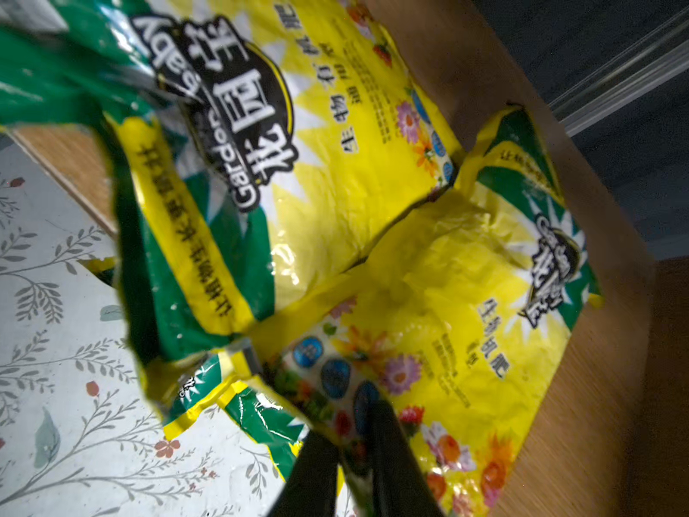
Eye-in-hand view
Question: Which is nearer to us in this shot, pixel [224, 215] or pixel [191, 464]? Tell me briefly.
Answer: The nearer to the camera, of pixel [224, 215] and pixel [191, 464], is pixel [224, 215].

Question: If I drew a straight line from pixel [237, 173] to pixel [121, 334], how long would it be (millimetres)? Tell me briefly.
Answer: A straight line from pixel [237, 173] to pixel [121, 334] would be 210 millimetres long.

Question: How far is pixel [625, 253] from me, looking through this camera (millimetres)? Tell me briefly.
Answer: Looking through the camera, pixel [625, 253] is about 214 millimetres away.

